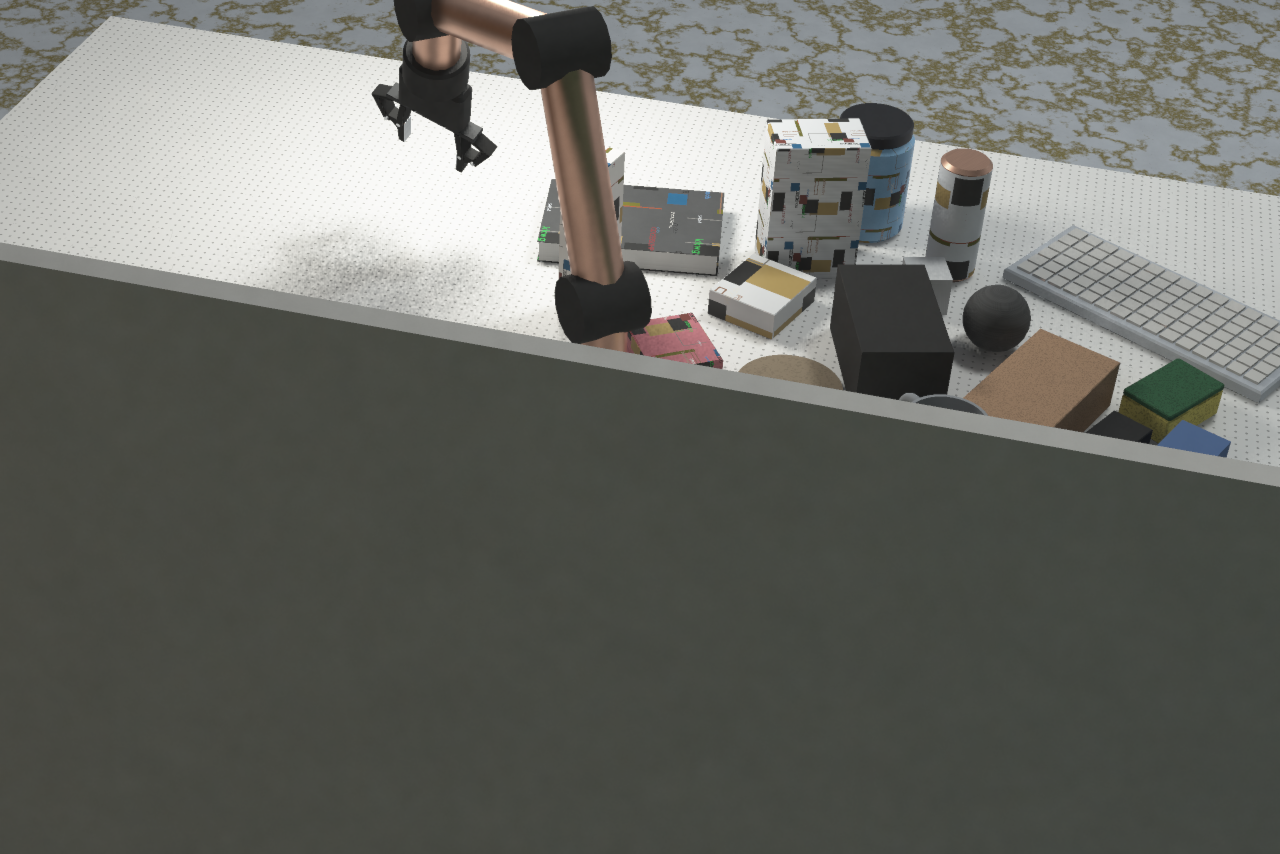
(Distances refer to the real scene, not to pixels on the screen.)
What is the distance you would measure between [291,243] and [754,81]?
6.786 feet

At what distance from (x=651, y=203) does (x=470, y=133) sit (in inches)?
9.35

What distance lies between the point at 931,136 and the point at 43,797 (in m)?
2.556

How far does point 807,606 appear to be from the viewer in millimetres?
1318

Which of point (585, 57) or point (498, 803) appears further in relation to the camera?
point (585, 57)

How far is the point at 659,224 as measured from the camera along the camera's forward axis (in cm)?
204.3

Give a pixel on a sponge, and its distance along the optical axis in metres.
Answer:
(1171, 398), 1.817 metres

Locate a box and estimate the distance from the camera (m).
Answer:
(762, 296), 1.933 m

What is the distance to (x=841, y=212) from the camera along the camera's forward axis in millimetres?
1970

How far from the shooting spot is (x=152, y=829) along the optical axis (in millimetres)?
1640

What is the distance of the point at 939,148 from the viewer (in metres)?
2.251

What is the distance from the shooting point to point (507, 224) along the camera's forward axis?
2.076 m

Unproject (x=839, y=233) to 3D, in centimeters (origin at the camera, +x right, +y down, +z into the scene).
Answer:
(20.5, -19.8, 198.6)

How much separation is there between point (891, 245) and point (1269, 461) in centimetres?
47.5

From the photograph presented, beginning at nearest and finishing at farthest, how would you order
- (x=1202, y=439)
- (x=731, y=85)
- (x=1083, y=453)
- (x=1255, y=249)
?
1. (x=1083, y=453)
2. (x=1202, y=439)
3. (x=1255, y=249)
4. (x=731, y=85)

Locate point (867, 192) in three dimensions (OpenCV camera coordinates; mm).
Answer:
(239, -246, 2035)

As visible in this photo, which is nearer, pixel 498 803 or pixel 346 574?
pixel 346 574

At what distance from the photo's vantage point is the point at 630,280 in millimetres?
1681

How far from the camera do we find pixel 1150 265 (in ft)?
6.684
